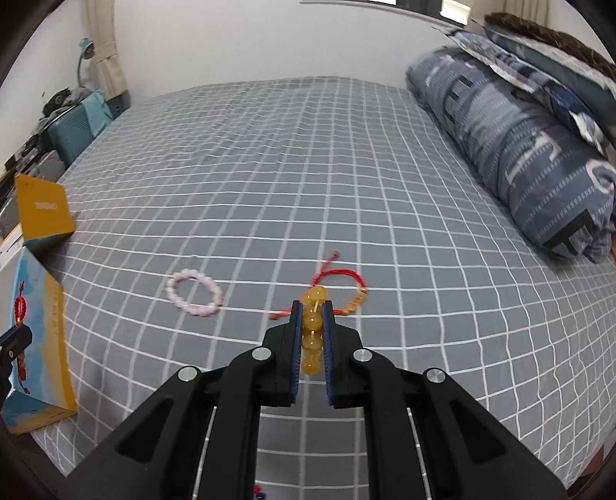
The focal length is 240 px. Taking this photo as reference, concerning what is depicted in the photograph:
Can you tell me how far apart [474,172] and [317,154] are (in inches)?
16.55

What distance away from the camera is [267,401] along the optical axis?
60 millimetres

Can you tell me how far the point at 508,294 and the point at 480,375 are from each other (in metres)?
0.134

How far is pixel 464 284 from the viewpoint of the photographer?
270mm

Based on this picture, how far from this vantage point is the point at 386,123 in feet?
2.053

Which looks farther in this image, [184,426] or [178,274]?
[178,274]

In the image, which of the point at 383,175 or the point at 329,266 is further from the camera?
the point at 383,175

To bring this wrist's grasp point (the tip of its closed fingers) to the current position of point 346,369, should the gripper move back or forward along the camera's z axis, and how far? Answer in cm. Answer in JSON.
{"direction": "back", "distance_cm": 5.9}

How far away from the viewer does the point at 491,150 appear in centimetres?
37.9

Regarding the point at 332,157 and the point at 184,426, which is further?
the point at 332,157

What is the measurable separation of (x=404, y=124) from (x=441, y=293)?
0.594m

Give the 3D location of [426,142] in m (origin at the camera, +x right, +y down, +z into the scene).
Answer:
(0.325, -0.315, 0.579)

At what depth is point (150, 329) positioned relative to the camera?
0.221 metres

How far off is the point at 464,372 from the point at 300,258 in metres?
0.244

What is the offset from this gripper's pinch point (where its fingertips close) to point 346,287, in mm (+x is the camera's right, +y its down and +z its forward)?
(36, 6, 144)

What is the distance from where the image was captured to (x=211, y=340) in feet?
0.730

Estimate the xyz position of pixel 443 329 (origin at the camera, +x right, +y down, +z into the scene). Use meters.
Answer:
(0.147, 0.089, 0.233)

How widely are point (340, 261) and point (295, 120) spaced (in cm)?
51.5

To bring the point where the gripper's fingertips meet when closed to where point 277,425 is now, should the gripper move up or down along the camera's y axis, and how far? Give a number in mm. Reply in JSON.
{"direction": "down", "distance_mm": 123}

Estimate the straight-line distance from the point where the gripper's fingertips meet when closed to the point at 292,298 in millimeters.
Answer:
136

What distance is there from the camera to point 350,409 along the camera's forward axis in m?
0.185

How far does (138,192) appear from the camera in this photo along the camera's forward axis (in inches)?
16.13

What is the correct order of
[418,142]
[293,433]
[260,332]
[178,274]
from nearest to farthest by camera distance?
[293,433] → [260,332] → [178,274] → [418,142]

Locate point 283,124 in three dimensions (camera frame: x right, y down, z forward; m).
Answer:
(-0.088, -0.365, 0.608)

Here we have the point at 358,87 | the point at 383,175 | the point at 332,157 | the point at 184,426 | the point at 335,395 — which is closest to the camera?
the point at 184,426

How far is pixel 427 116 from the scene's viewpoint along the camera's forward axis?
2.197 feet

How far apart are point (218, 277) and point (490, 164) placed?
0.575m
